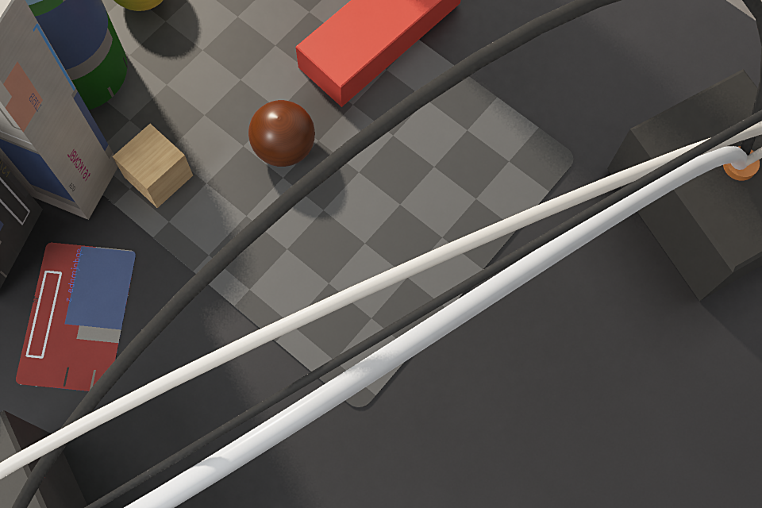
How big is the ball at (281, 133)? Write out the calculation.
Actual size: about 3.9 cm
Edge pixels: (281, 100), (281, 166)
Size in pixels = 166 - 100 = 66 px
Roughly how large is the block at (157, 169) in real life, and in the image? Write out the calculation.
Actual size: about 4.0 cm
Edge pixels: (131, 140), (176, 190)
Size in pixels = sqrt((176 - 131)^2 + (190 - 140)^2) = 67 px
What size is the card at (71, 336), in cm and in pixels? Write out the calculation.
Actual size: about 8.6 cm
Edge pixels: (61, 388), (90, 246)
Size in pixels = sqrt((90 - 61)^2 + (388 - 246)^2) = 145 px
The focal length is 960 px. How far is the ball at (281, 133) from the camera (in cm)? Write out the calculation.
Distance = focal length * actual size / size in pixels = 960 * 3.9 / 66 = 56.7 cm
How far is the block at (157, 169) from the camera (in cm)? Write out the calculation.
Distance = focal length * actual size / size in pixels = 960 * 4.0 / 67 = 57.3 cm
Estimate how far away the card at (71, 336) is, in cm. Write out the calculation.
Distance = focal length * actual size / size in pixels = 960 * 8.6 / 145 = 56.9 cm
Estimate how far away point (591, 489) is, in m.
0.533
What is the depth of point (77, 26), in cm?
52.5
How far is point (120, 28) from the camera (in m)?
0.623
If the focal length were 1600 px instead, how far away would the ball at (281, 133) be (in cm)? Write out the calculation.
Distance = focal length * actual size / size in pixels = 1600 * 3.9 / 66 = 94.5 cm
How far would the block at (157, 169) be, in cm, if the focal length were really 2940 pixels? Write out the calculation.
Distance = focal length * actual size / size in pixels = 2940 * 4.0 / 67 = 175.5 cm
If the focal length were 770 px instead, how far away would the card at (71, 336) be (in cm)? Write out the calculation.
Distance = focal length * actual size / size in pixels = 770 * 8.6 / 145 = 45.7 cm
